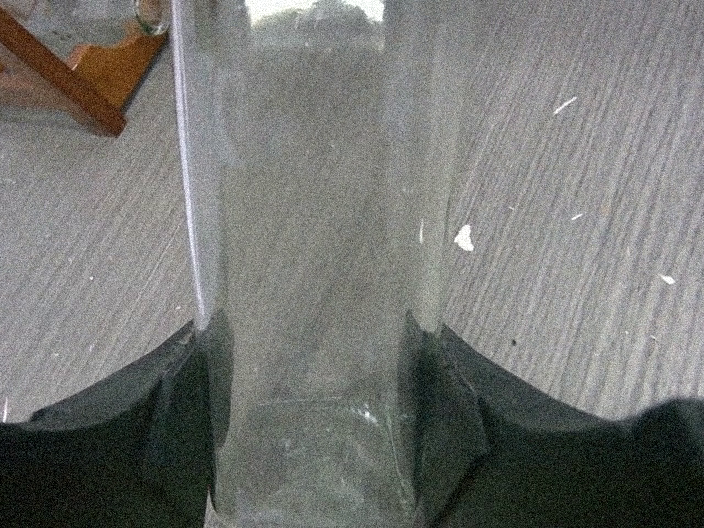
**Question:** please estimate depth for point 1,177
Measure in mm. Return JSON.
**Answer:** {"answer_mm": 339}

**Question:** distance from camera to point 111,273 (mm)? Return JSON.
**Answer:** {"answer_mm": 244}

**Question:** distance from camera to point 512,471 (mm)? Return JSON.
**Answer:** {"answer_mm": 62}

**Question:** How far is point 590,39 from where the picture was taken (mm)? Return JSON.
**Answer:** {"answer_mm": 195}

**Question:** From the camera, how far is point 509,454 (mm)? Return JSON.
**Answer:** {"answer_mm": 63}

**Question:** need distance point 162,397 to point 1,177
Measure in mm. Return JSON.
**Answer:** {"answer_mm": 355}

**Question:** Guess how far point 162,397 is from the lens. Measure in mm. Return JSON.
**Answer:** {"answer_mm": 82}

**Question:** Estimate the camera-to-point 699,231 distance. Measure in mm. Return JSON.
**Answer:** {"answer_mm": 149}

